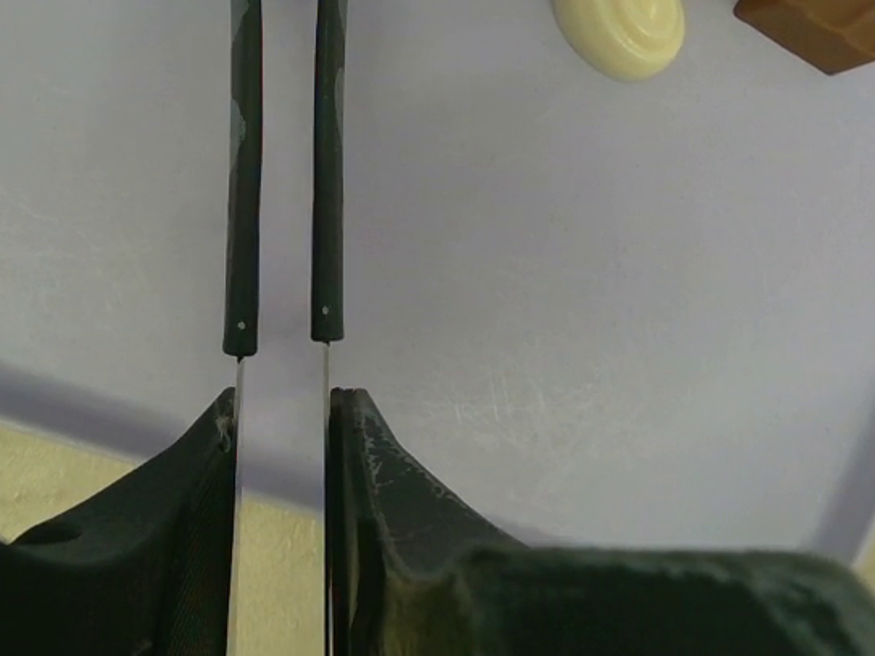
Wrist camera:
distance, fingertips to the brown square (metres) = 0.160
